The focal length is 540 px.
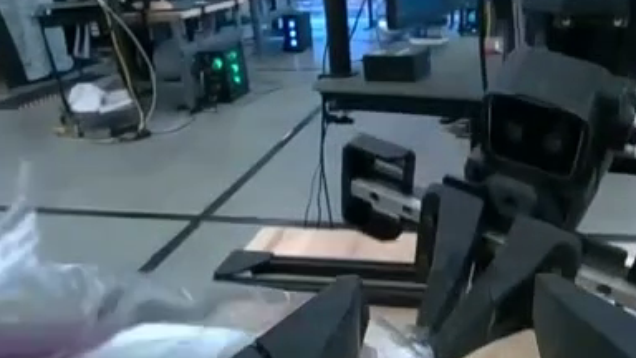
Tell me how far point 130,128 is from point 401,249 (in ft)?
13.370

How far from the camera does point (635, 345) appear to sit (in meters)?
0.067

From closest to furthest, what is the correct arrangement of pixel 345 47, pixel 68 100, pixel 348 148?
1. pixel 348 148
2. pixel 345 47
3. pixel 68 100

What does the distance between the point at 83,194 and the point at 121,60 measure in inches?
60.46

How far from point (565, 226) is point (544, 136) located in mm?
48

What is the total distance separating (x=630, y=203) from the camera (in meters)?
2.482

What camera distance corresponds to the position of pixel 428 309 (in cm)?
20.8

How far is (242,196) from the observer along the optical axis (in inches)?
123.23

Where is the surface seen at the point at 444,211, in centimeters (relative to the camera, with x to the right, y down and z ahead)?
(5.7, 1.5, 23.7)

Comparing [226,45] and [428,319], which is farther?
[226,45]

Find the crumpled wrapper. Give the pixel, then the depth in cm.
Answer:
[398, 355], 17.8 cm

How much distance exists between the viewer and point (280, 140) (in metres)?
3.965

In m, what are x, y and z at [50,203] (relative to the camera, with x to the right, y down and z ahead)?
(-1.529, 0.144, 3.335)

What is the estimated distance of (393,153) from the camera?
0.892ft

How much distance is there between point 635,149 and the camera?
83.0 centimetres

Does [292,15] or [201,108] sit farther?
[292,15]

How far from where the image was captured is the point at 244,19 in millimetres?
5656

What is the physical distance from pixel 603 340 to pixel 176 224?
2.922 metres
